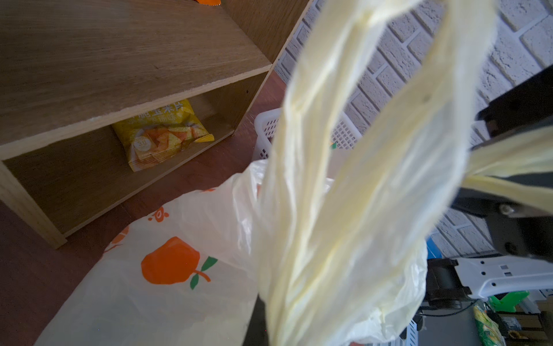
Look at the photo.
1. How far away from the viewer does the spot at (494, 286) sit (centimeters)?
Depth: 34.1 centimeters.
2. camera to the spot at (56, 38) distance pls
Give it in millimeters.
Roughly 144 millimeters from the viewpoint.
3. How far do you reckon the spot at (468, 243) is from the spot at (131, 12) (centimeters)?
Estimated: 99.3 centimeters.
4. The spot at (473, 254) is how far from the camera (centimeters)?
The spot at (473, 254) sits about 66.2 centimeters away.
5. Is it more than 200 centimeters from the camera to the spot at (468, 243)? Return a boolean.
false
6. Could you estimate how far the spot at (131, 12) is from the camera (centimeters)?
Close to 19.6 centimeters.
